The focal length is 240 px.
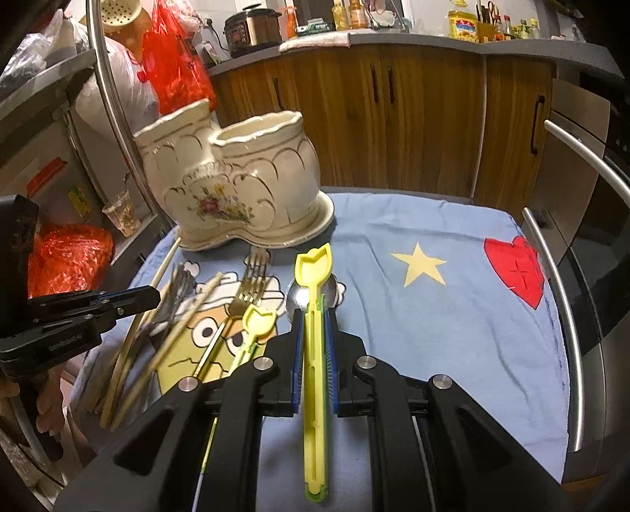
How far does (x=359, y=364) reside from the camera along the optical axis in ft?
0.251

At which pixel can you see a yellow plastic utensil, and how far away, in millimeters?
(314,276), 136 millimeters

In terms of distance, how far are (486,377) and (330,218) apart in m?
0.188

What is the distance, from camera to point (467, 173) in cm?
82.8

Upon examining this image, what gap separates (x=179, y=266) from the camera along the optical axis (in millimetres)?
236

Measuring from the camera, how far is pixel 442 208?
9.41 inches

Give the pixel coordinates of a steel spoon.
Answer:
[295, 299]

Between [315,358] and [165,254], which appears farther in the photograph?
[165,254]

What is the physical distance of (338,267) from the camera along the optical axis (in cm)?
21.0

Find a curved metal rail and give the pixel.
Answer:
(567, 315)

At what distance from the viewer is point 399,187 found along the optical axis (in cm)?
101.2

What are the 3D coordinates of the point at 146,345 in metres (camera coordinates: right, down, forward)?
(-0.154, 0.081, 0.177)

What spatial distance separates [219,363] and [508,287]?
24.4 centimetres

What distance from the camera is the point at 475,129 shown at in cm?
68.2

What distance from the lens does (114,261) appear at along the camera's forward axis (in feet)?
1.218

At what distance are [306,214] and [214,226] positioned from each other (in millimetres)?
94

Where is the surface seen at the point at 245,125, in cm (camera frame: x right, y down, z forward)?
(-6.3, -12.8, 20.1)

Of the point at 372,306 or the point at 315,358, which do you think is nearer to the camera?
the point at 315,358

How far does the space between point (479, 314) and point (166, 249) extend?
337 millimetres

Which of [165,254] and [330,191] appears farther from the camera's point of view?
[330,191]
